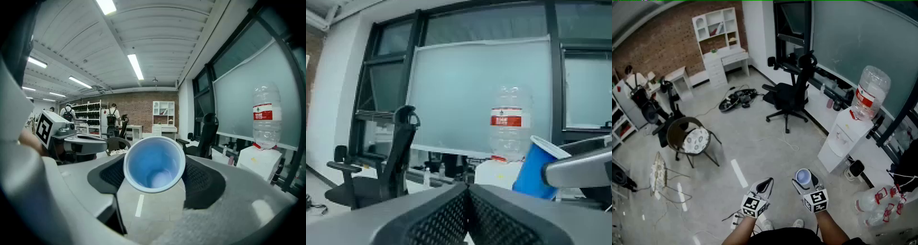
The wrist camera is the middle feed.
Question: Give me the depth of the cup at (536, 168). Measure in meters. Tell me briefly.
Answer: Looking through the camera, the cup at (536, 168) is about 0.173 m away.

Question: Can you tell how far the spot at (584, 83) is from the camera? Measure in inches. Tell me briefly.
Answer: From the viewpoint of this photo, the spot at (584, 83) is 49.3 in away.

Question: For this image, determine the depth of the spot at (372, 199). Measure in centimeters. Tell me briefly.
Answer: The spot at (372, 199) has a depth from the camera of 101.1 cm.

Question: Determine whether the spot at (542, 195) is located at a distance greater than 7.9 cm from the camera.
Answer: Yes

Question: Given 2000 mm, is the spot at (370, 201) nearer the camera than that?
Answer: Yes

